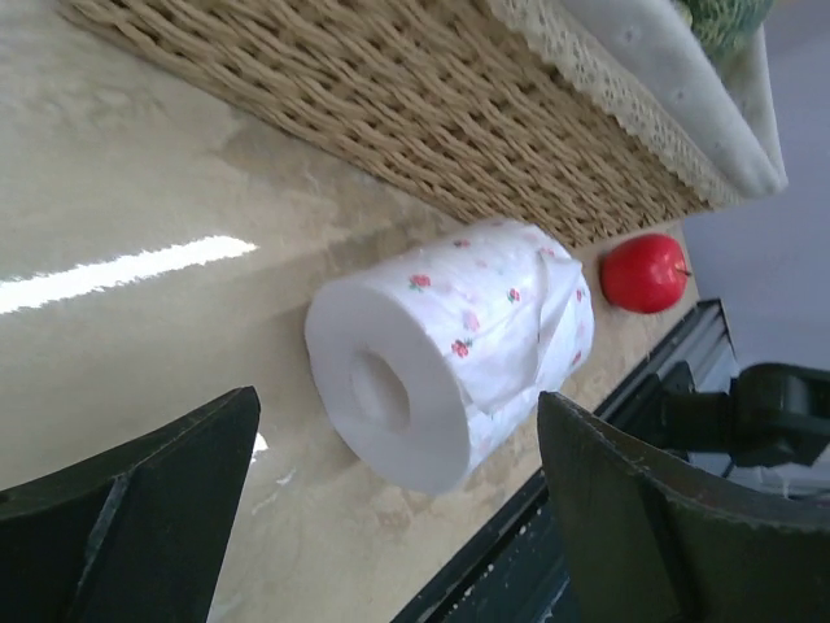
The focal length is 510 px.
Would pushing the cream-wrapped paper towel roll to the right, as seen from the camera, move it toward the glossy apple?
Yes
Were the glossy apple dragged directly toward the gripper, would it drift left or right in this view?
Left
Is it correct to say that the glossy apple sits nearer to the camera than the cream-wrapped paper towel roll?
No
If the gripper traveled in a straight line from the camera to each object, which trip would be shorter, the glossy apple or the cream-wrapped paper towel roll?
The cream-wrapped paper towel roll
